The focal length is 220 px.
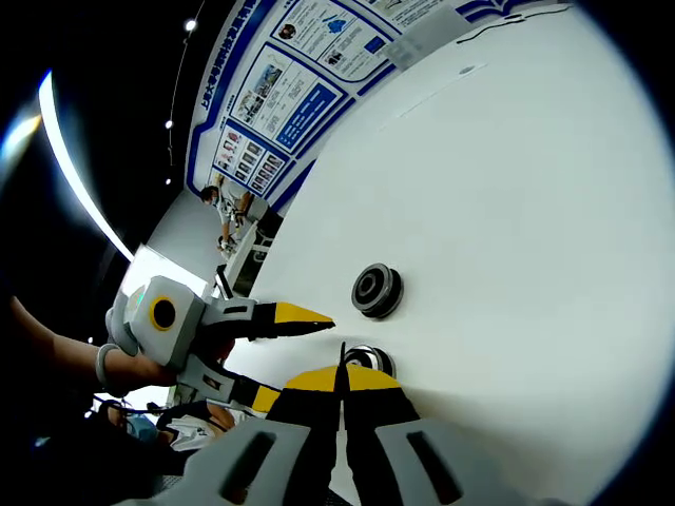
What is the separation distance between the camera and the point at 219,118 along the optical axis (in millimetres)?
2195

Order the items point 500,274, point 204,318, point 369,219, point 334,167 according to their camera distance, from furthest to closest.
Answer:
point 334,167
point 369,219
point 204,318
point 500,274

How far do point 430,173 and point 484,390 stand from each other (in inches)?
8.27

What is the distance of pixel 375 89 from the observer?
1.67 metres

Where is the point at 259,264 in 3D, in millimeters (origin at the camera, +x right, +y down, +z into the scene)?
(-823, 38, 2151)

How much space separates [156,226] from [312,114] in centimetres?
363.2

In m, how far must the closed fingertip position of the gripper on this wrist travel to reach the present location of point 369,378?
0.04

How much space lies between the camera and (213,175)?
3.21 metres

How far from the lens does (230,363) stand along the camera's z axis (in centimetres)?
46.1

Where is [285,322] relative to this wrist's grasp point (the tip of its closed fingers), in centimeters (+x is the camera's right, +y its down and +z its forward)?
(-4.8, -1.4, 4.0)

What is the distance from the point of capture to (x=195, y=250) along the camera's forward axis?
360.3 cm

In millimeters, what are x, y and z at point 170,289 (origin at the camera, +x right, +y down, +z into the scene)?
(-142, 24, 145)

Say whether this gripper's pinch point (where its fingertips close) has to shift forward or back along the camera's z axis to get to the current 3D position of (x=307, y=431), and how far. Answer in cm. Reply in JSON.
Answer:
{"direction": "back", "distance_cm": 7.5}

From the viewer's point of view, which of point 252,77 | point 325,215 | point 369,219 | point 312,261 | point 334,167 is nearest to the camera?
point 369,219

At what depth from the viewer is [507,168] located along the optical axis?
0.435 ft

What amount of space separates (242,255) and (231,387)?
6.813 feet

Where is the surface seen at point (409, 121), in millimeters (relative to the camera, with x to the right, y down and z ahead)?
(125, -254, 339)

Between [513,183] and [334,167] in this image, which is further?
[334,167]

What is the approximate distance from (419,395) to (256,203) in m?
2.51

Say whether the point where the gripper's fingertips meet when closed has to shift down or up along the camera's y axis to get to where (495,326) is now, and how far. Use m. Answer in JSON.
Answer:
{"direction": "up", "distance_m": 0.025}

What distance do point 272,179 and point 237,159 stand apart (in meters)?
0.64

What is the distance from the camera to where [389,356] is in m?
0.15

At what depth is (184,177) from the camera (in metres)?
3.36

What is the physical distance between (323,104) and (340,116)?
0.740 ft

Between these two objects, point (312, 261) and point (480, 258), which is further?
point (312, 261)

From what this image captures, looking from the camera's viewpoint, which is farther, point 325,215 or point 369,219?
point 325,215

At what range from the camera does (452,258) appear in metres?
0.15
